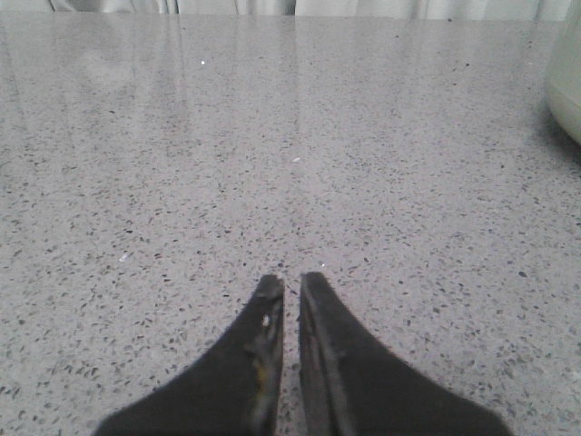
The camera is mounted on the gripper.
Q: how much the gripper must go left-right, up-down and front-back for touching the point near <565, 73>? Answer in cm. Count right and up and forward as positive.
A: +16.2, +4.9, +17.3
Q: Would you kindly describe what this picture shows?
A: A mostly empty, speckled grey stone-like surface is seen with dark, blurry gripper fingers at the bottom and part of a pale, rounded object at the right edge.
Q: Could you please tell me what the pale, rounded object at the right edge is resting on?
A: The speckled surface.
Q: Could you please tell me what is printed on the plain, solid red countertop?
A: The surface is actually speckled grey.
